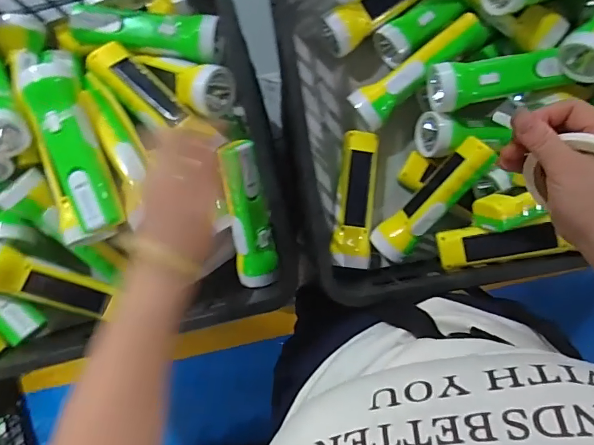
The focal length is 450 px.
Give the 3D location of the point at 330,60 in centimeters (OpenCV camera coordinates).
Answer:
(4.4, -21.0, 57.4)

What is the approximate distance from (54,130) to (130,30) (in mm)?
154

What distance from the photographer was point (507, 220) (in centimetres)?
46.0

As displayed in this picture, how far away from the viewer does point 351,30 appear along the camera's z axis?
1.779 feet

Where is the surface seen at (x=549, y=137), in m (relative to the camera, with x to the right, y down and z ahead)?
(0.185, -0.063, 0.325)

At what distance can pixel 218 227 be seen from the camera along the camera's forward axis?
0.526 metres

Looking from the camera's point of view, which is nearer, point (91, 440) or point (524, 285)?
point (91, 440)

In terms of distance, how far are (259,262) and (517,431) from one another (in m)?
0.381

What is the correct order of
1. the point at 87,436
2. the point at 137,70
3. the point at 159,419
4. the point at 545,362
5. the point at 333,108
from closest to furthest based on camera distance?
the point at 545,362 → the point at 87,436 → the point at 159,419 → the point at 137,70 → the point at 333,108

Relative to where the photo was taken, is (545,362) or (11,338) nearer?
(545,362)

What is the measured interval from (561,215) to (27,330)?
559mm

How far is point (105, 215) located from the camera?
44.0 centimetres

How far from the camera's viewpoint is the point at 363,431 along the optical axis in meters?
0.199

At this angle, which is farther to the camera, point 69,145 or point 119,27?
point 119,27

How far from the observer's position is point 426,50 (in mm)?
527

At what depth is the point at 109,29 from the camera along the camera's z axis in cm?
52.2

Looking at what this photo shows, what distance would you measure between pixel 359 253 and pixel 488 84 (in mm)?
241

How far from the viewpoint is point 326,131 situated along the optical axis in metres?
0.582

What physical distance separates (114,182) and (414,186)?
1.140ft

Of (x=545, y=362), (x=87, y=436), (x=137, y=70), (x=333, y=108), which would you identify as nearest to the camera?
(x=545, y=362)

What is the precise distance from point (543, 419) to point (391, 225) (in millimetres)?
371

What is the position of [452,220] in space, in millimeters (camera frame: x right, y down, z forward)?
(188, -3, 537)

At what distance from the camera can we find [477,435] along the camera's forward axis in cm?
18.4
